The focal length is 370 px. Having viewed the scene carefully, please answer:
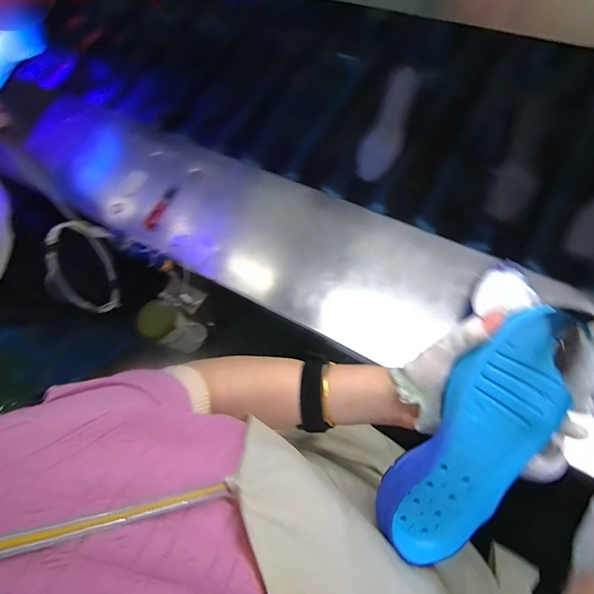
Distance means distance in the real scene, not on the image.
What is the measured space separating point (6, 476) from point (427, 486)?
0.302m

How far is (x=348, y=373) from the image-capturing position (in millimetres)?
356

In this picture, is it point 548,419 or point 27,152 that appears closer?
point 548,419

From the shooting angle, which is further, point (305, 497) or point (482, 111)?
point (482, 111)

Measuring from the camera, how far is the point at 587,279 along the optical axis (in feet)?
1.892

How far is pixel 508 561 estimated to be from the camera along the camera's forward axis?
53.9 centimetres

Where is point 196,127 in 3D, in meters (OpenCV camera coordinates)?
(-0.227, -0.384, 0.847)

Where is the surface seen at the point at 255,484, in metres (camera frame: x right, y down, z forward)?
(-0.027, 0.124, 0.247)

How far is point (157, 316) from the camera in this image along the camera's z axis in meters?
0.656

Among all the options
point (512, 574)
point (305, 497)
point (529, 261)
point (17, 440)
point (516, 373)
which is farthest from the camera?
point (529, 261)

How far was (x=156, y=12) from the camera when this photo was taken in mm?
1012

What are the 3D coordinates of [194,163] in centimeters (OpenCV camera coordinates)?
(-20.3, -26.5, 74.2)

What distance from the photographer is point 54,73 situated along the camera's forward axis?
0.960 metres

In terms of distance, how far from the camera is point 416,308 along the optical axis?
563mm

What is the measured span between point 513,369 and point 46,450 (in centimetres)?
32.7

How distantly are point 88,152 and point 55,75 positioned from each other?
24.6 centimetres

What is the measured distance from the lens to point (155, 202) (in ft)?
2.394

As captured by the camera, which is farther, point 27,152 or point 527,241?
point 27,152

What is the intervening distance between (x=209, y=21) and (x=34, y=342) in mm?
938

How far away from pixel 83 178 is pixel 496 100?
3.056ft

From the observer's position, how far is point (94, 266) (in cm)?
79.7

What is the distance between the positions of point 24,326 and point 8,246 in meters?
0.210

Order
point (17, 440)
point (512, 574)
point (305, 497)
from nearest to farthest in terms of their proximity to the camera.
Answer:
point (17, 440), point (305, 497), point (512, 574)
